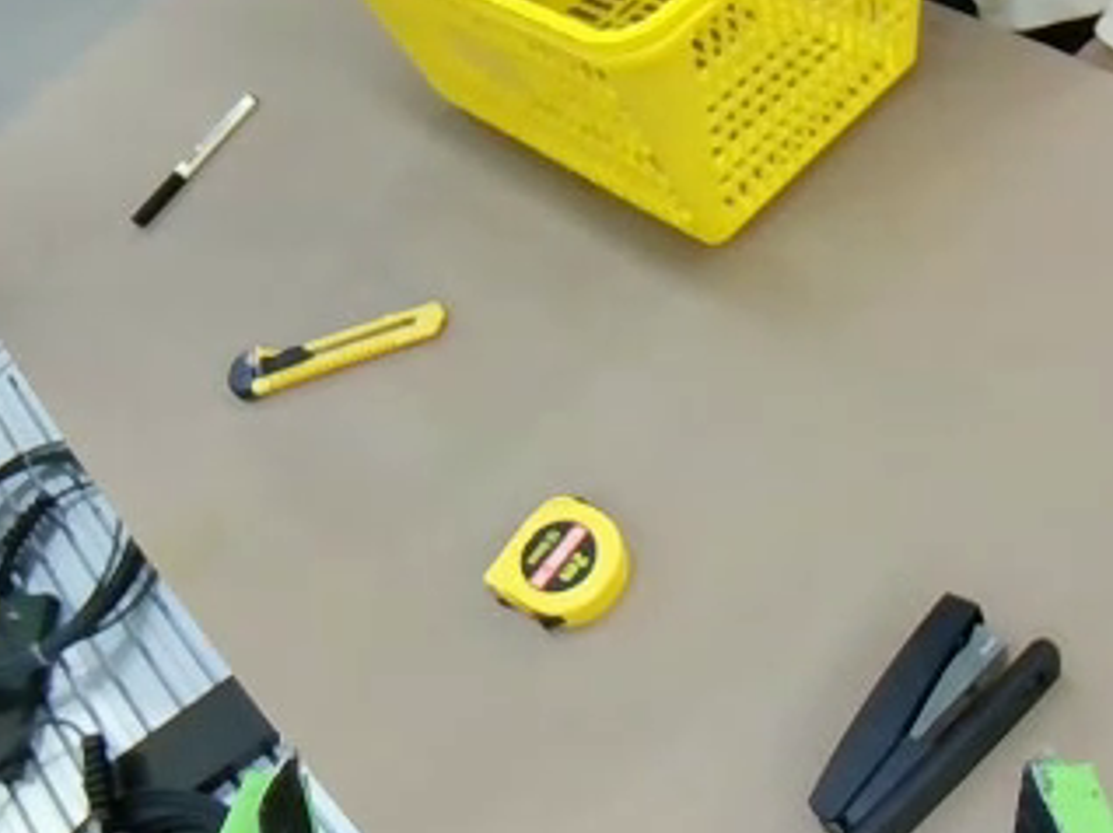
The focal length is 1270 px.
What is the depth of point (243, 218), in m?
0.866
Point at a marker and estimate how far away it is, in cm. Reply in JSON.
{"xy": [180, 176], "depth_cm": 91.0}
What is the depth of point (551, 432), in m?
0.679
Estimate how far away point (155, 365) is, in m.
0.803
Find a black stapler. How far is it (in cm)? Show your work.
Position in the image: (957, 684)
Edge pixels: (875, 683), (970, 766)
Span in the image = √((970 − 875)² + (766 − 683)²) = 126 px
True span ≈ 5.3 cm
Depth = focal length × true span ÷ span in the image = 1270 × 5.3 ÷ 126 = 53.4 cm
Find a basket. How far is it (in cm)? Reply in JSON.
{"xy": [694, 85], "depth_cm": 60.0}
